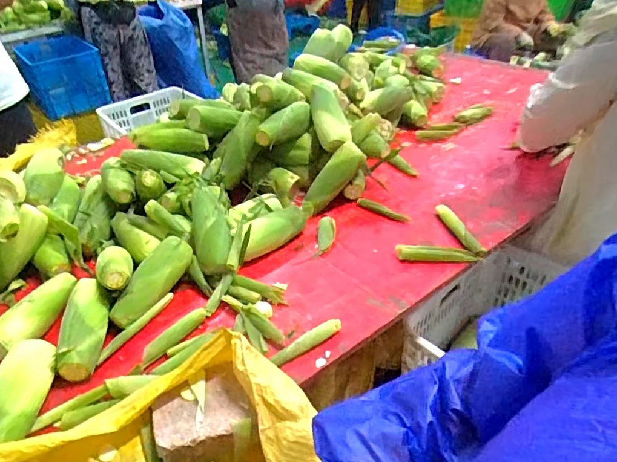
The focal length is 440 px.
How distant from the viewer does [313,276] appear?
2.832 ft

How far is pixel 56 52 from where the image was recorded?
92.72 inches

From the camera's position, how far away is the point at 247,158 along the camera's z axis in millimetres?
1012

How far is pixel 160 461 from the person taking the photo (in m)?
0.54

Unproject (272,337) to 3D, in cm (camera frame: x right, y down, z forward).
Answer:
(-6.1, 17.6, 72.9)

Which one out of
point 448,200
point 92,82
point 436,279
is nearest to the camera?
point 436,279

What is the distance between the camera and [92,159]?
4.402 feet

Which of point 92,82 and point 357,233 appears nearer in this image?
point 357,233

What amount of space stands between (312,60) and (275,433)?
0.94 meters

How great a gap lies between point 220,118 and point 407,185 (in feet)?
1.65

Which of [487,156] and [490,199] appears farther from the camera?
[487,156]

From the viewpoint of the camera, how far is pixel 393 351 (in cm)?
117.7

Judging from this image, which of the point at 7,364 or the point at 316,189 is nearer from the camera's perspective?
the point at 7,364

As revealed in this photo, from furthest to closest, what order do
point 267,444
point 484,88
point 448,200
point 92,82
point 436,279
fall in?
point 92,82
point 484,88
point 448,200
point 436,279
point 267,444

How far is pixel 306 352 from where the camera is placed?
706 mm

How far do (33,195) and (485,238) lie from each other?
94.5cm

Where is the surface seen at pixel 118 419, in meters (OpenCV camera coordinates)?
(-0.246, 0.244, 0.554)

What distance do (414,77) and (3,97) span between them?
1.38 m

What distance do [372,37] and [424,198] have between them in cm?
119.5

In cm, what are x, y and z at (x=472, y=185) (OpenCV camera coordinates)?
(39.1, -10.8, 109.8)

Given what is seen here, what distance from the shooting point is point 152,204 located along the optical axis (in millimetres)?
876

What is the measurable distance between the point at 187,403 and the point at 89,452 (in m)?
0.14

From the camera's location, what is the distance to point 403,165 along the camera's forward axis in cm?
117.2
